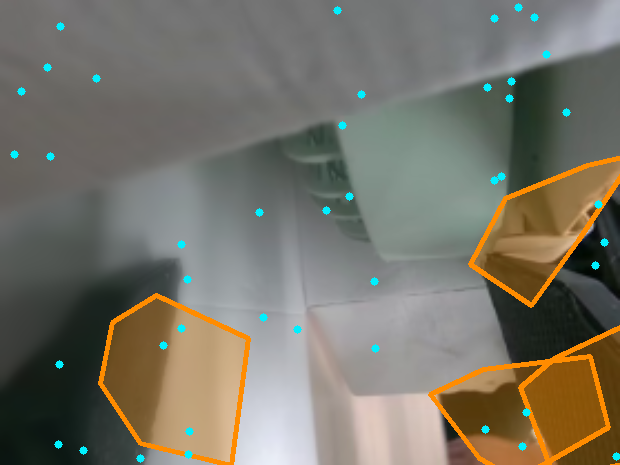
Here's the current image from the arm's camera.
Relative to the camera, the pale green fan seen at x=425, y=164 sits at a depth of 76 mm.
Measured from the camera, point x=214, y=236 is 125 mm away.
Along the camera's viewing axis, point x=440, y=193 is 82 mm out.
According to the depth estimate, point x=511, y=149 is 76 mm from the camera.
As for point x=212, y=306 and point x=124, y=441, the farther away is point x=212, y=306.
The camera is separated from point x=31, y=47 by 51 mm.
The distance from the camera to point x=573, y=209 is 71 mm.
